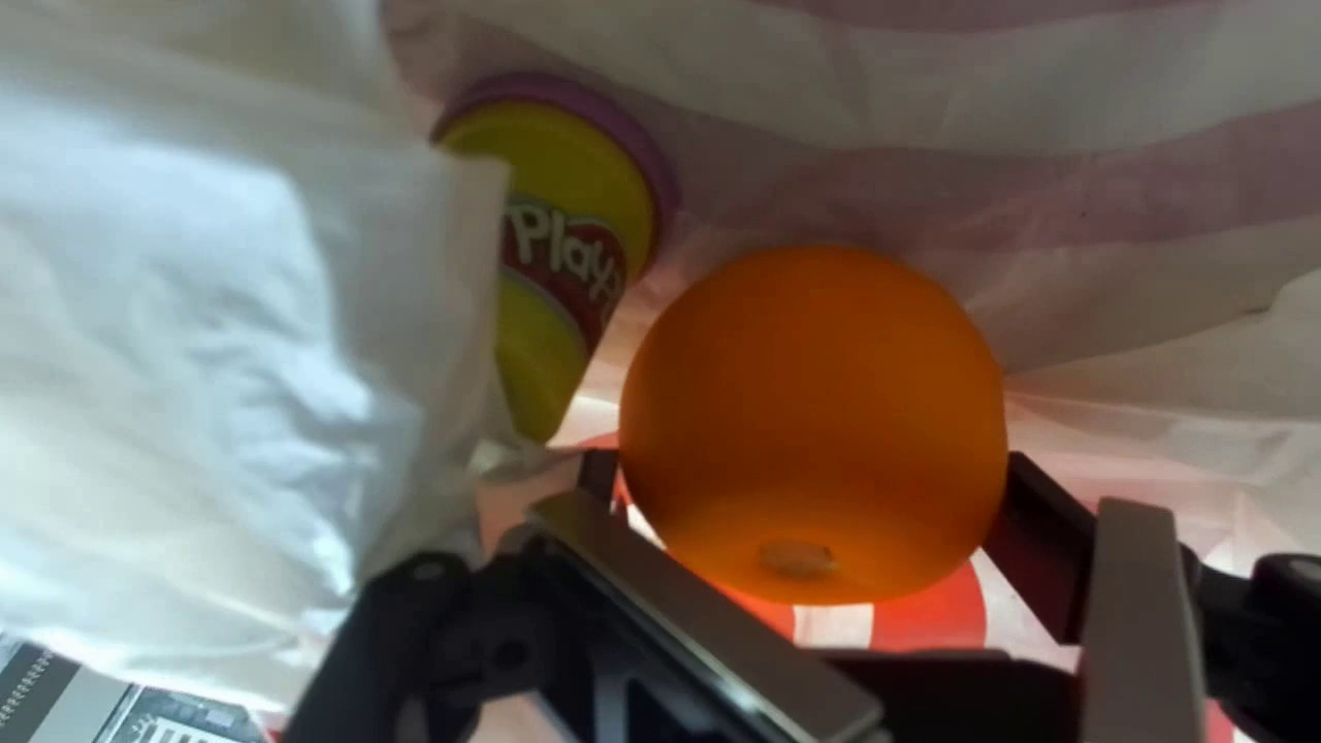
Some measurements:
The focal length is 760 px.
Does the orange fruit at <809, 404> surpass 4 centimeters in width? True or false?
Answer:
true
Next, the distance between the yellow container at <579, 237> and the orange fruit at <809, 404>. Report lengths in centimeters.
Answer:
roughly 4.6 centimeters
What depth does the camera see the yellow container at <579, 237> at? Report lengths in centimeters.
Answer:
12.3 centimeters or so.
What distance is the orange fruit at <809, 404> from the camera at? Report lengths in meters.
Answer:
It's 0.121 meters away.
